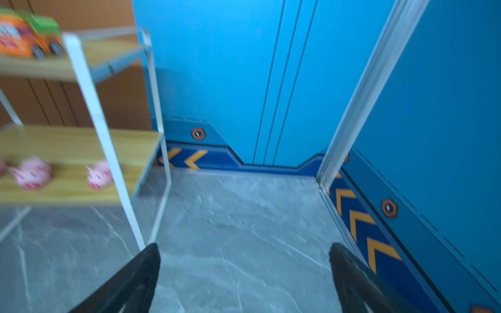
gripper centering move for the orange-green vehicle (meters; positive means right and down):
[-0.198, -0.104]
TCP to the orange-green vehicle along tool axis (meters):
0.141
